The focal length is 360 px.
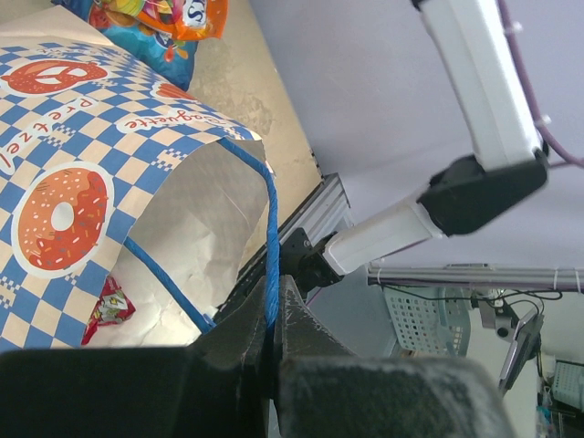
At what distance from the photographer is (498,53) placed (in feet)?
1.03

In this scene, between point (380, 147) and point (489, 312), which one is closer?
point (380, 147)

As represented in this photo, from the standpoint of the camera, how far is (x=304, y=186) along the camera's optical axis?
0.78 meters

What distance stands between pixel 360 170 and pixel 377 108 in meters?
0.15

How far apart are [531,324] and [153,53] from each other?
847mm

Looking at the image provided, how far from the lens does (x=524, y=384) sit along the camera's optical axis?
2.44m

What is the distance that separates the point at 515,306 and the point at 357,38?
0.71 m

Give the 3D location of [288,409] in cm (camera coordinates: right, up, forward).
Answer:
(-0.1, -1.6, 3.0)

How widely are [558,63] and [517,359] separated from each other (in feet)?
1.80

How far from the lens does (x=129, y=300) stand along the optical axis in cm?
40.2

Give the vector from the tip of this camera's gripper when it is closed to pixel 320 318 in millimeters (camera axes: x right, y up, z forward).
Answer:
(61, -189, 637)

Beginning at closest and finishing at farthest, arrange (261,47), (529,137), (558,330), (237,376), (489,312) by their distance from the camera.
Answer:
(237,376) → (529,137) → (261,47) → (489,312) → (558,330)

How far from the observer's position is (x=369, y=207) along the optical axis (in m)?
0.88

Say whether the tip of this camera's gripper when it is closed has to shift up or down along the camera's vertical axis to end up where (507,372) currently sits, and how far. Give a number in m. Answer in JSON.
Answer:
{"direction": "down", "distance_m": 0.271}

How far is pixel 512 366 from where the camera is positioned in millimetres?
690

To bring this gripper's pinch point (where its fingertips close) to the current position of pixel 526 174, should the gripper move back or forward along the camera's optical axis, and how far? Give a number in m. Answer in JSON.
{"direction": "forward", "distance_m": 0.193}

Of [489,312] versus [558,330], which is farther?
[558,330]

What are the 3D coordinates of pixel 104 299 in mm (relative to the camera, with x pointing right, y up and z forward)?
(-207, -84, 380)

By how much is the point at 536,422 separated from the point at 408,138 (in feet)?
8.27

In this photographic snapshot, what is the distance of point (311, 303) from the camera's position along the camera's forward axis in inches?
29.83

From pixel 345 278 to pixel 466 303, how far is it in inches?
13.63

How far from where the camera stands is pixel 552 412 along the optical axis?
2.37m

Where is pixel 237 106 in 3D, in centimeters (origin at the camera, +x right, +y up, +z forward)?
(-10.5, 20.7, 63.2)

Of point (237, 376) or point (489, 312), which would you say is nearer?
point (237, 376)

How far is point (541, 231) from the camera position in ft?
2.26

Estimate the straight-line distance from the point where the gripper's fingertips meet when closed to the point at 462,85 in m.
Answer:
0.30

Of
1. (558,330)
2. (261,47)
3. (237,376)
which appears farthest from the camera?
(558,330)
